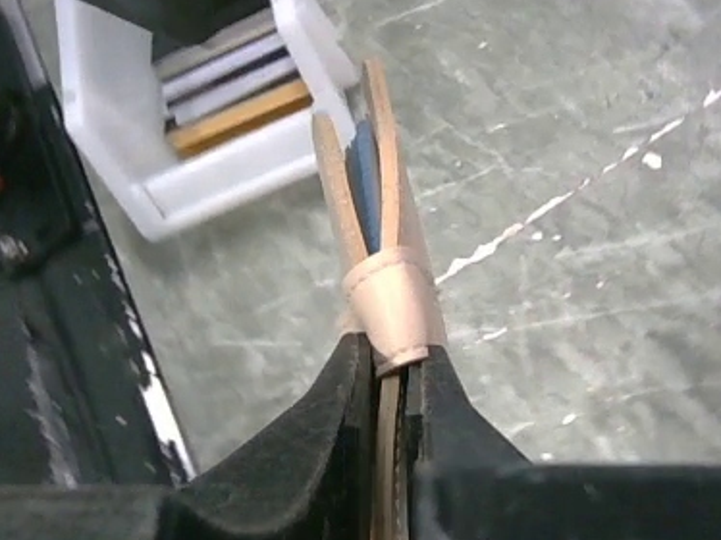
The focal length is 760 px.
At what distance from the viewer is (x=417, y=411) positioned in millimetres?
103

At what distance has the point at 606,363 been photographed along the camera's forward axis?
0.307 m

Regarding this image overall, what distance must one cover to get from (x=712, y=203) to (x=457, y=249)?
0.370 feet

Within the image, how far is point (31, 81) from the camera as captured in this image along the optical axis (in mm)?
494

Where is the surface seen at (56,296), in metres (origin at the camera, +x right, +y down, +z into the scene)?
(-0.167, 0.014, 0.436)

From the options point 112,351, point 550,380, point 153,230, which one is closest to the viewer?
point 550,380

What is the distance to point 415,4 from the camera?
1.298 feet

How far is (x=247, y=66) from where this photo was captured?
40.5cm

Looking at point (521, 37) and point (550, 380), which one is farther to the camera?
point (521, 37)

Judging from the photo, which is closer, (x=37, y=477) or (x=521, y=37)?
(x=521, y=37)

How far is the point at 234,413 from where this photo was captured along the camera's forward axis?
0.372 m

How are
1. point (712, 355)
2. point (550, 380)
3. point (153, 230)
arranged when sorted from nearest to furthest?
point (712, 355) → point (550, 380) → point (153, 230)

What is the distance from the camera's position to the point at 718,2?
0.330m

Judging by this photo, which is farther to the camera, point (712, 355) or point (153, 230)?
point (153, 230)

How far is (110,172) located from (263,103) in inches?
3.27

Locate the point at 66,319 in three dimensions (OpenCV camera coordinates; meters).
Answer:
(-0.159, 0.027, 0.428)

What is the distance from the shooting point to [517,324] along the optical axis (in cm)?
32.7

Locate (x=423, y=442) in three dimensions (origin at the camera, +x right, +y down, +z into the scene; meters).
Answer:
(0.008, 0.021, 0.092)

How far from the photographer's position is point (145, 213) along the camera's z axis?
0.375 metres

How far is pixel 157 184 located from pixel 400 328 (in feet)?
0.859

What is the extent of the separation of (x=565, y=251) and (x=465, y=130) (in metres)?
0.080

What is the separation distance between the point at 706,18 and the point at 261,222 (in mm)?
236

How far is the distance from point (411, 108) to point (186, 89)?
0.418 feet
